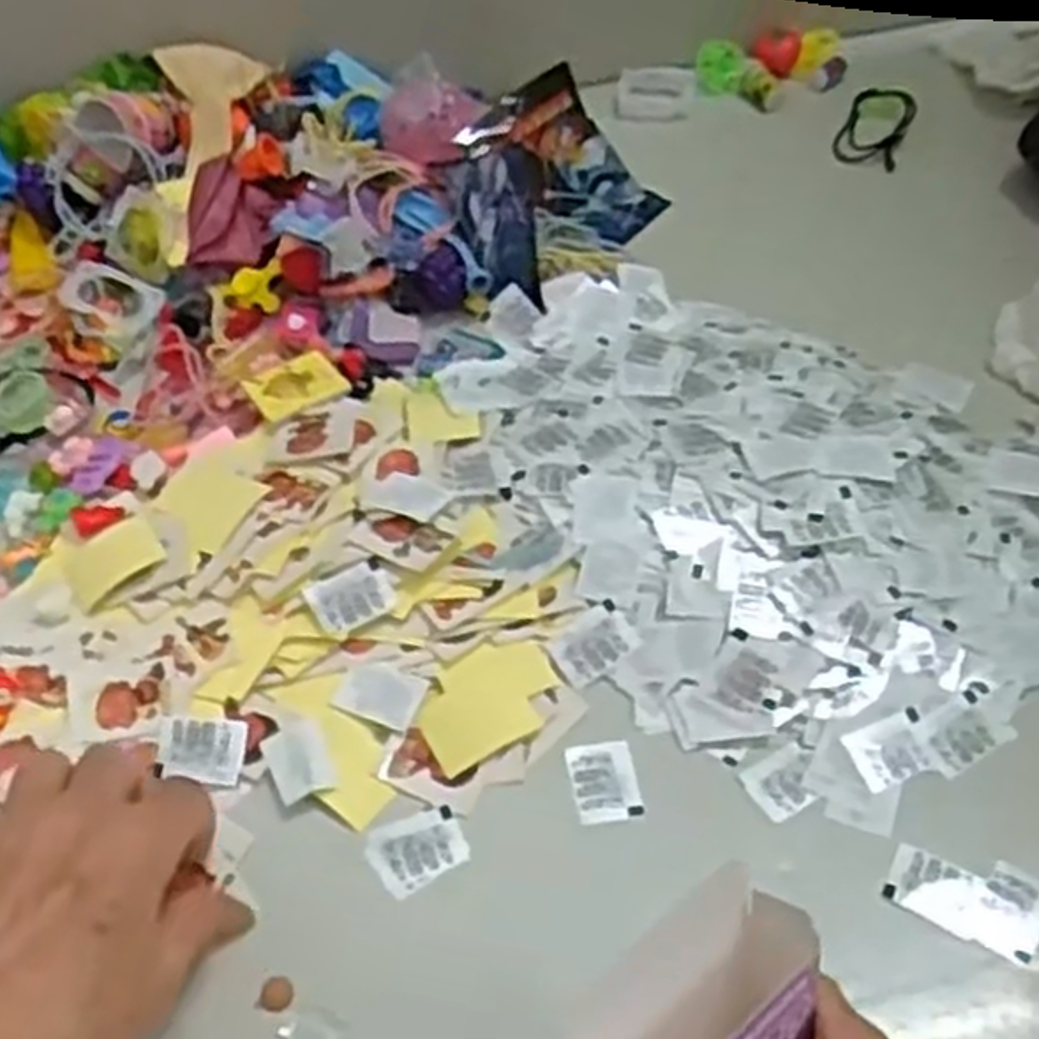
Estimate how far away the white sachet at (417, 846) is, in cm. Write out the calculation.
Endpoints: (375, 873), (460, 822)
Real size ≈ 3.5 cm
Apparent size = √((460 - 375)² + (873 - 822)²) = 99 px
Focal length ≈ 1250 px
Distance from the camera = focal length × real size / apparent size = 1250 × 3.5 / 99 = 44.2 cm
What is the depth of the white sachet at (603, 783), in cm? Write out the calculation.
Endpoints: (593, 743), (613, 823)
Real size ≈ 3.0 cm
Apparent size = √((613 - 593)² + (823 - 743)²) = 82 px
Distance from the camera = focal length × real size / apparent size = 1250 × 3.0 / 82 = 45.7 cm
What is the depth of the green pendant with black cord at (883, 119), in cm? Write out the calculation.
Endpoints: (889, 88), (858, 165)
Real size ≈ 4.6 cm
Apparent size = √((889 - 858)² + (165 - 88)²) = 83 px
Distance from the camera = focal length × real size / apparent size = 1250 × 4.6 / 83 = 69.3 cm
